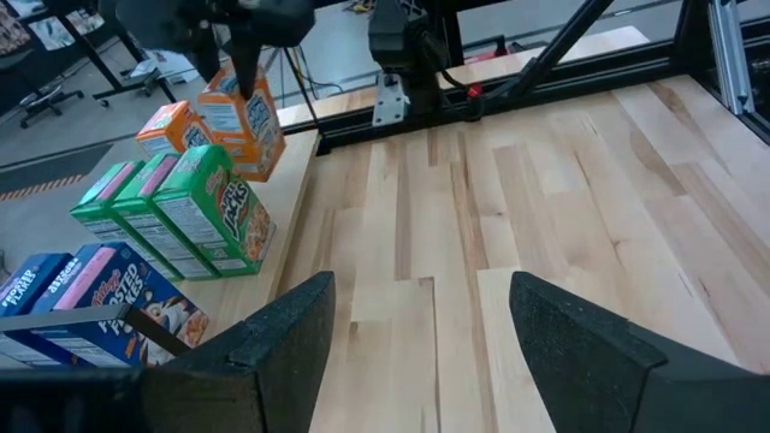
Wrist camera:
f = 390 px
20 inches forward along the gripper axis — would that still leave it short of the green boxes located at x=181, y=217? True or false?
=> False.
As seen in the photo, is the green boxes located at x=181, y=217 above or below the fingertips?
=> Above.
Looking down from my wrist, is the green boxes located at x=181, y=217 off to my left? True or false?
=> True.
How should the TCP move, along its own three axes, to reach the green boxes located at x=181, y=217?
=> Left by 7.9 inches, down by 2.5 inches, forward by 9.3 inches.
